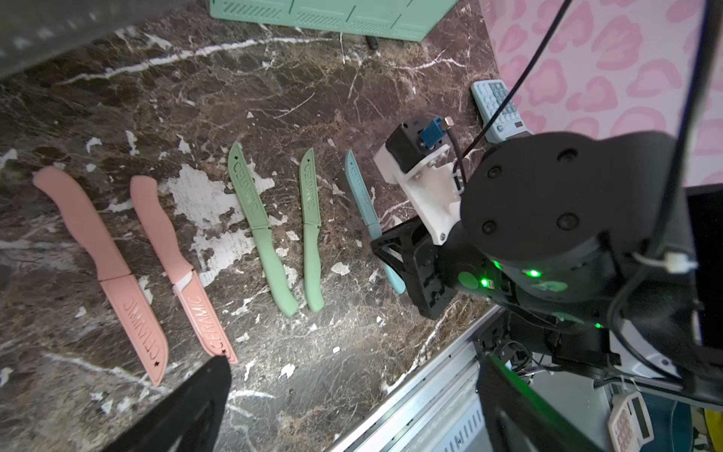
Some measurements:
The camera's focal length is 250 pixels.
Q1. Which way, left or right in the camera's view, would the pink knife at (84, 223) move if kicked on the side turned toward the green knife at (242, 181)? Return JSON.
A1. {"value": "left"}

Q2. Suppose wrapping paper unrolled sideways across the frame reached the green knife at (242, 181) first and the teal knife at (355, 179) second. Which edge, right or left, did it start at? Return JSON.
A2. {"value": "left"}

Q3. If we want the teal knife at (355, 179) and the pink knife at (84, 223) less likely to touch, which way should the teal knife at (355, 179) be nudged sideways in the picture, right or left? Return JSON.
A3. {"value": "right"}

